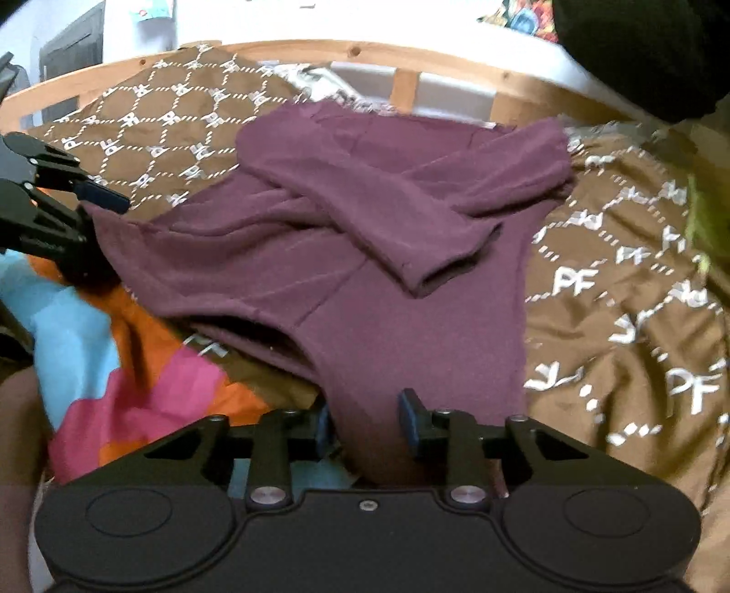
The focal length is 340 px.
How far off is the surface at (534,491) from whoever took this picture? roughly 5.2 cm
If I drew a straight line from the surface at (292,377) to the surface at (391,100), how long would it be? roughly 60.2 cm
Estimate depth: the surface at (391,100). roughly 55.7 cm
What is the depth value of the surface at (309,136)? roughly 39.4 cm
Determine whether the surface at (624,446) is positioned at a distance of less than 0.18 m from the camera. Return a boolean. true
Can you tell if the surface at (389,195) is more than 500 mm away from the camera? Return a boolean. false
